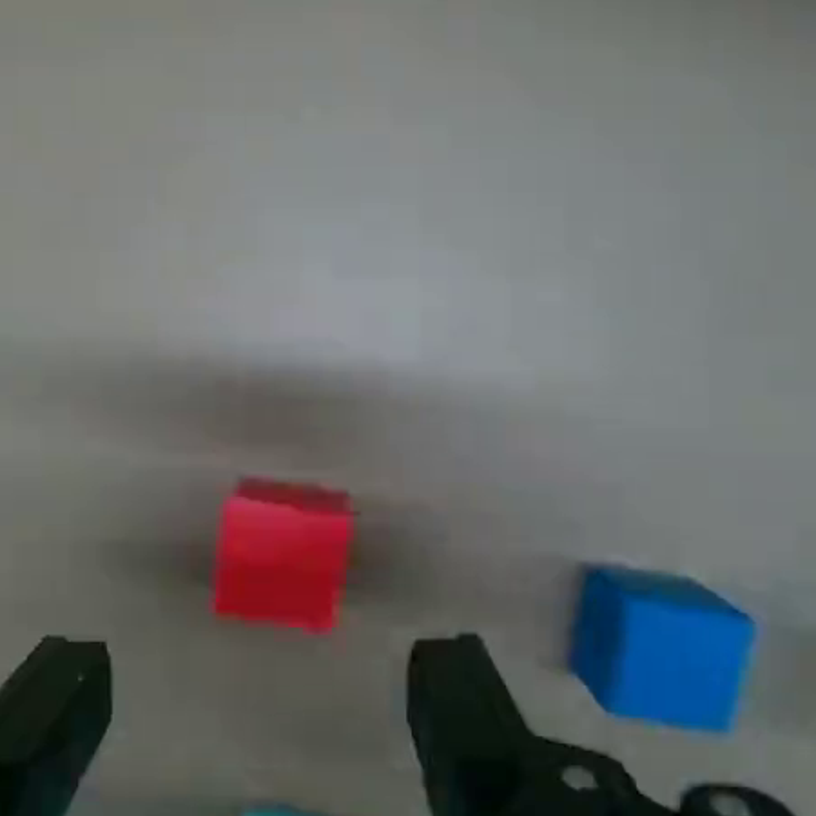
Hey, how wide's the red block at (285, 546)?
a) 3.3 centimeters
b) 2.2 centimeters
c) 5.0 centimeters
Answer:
c) 5.0 centimeters
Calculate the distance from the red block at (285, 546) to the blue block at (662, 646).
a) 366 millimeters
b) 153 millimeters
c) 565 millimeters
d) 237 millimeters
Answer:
b) 153 millimeters
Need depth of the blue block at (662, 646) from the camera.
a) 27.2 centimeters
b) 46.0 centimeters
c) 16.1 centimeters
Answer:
a) 27.2 centimeters
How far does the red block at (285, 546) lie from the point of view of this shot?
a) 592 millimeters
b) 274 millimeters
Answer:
b) 274 millimeters
